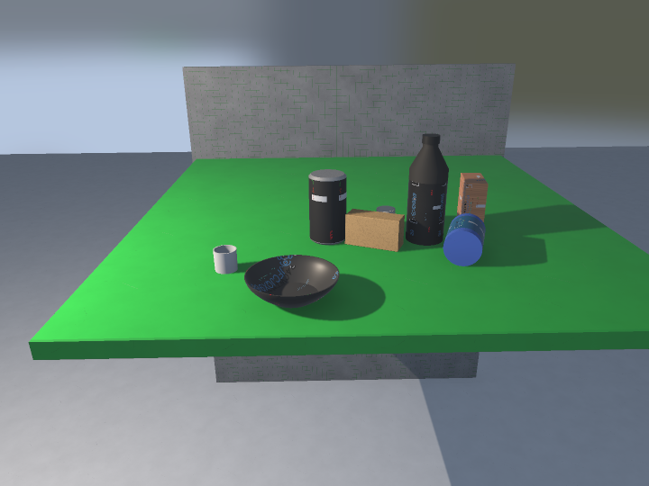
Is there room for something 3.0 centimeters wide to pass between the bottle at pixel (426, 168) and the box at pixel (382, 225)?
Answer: No
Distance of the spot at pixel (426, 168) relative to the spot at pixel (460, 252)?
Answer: Approximately 15.1 centimeters
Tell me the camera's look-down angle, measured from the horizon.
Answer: Approximately 22°
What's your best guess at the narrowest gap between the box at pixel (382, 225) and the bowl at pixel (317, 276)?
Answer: Approximately 14.3 centimeters
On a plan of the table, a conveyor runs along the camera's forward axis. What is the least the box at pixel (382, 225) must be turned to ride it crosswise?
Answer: Approximately 23°
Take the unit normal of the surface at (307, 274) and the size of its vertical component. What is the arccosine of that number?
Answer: Approximately 41°
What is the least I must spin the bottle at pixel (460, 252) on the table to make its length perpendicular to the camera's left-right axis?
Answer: Approximately 19°
